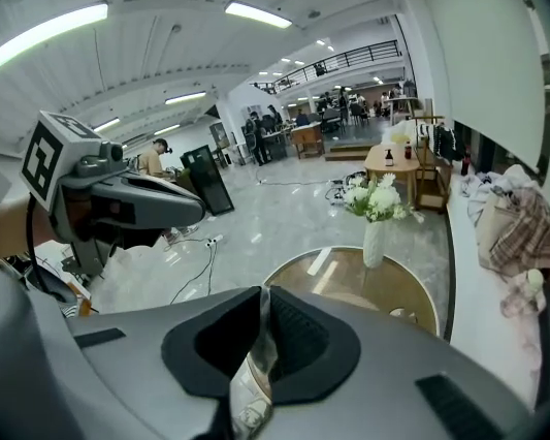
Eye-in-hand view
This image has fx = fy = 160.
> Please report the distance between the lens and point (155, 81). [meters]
1.86
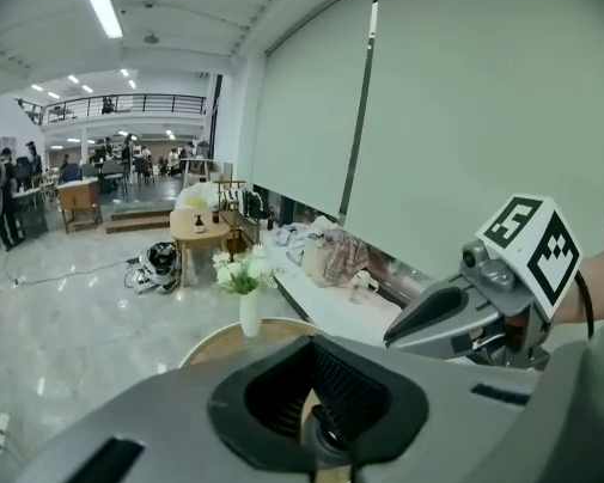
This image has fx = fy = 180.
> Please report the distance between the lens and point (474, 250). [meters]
0.13
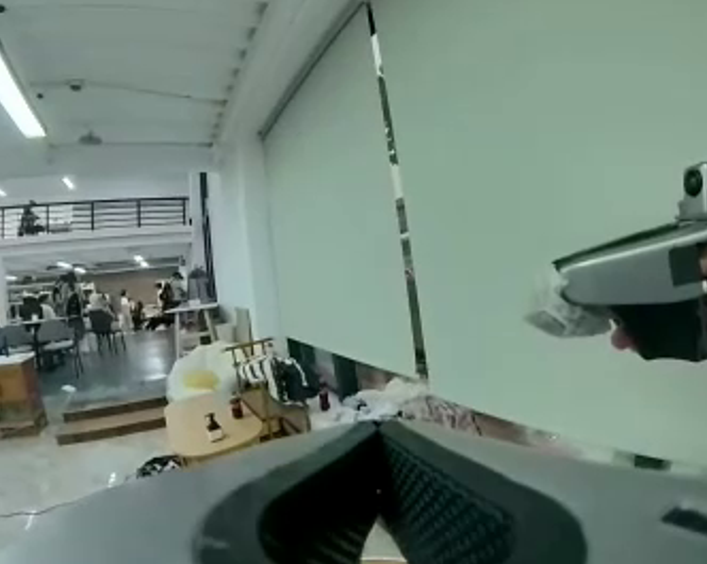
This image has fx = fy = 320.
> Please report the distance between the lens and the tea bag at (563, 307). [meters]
0.17
